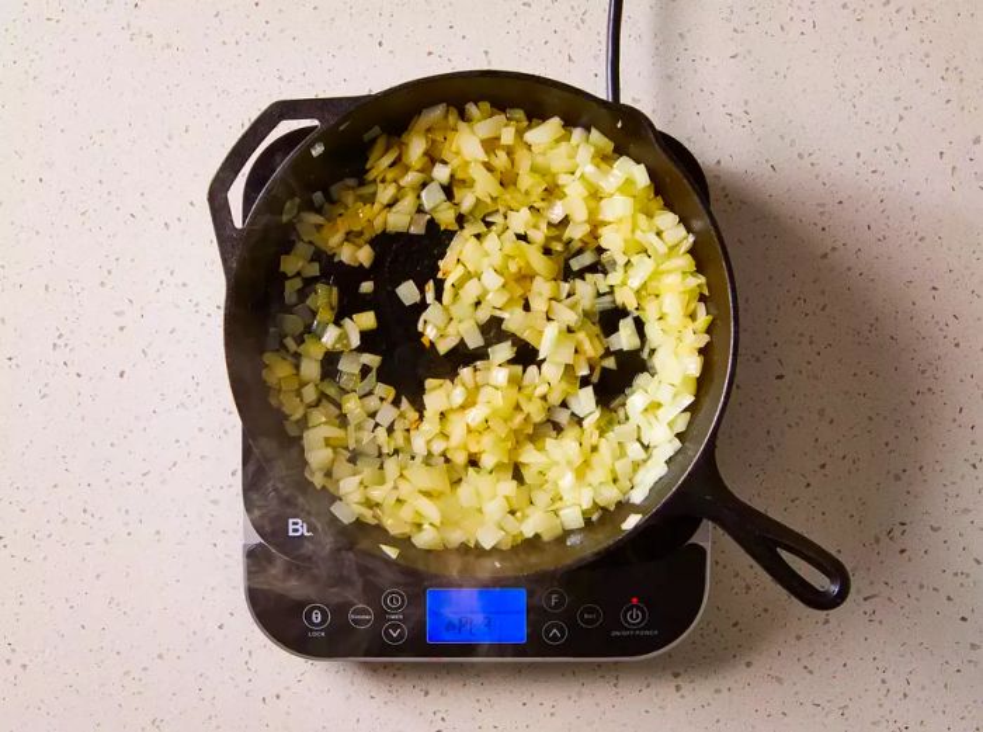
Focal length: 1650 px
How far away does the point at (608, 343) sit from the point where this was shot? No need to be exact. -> Its depth is about 43 in.
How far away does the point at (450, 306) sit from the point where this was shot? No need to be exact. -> Its depth is about 43 in.
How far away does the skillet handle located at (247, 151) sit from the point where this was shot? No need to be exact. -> Its depth is about 40 in.
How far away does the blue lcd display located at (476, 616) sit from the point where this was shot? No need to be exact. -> Its depth is about 43 in.
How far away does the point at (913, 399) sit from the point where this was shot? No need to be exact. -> Its depth is about 44 in.
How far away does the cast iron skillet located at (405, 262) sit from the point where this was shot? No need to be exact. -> Its depth is about 43 in.
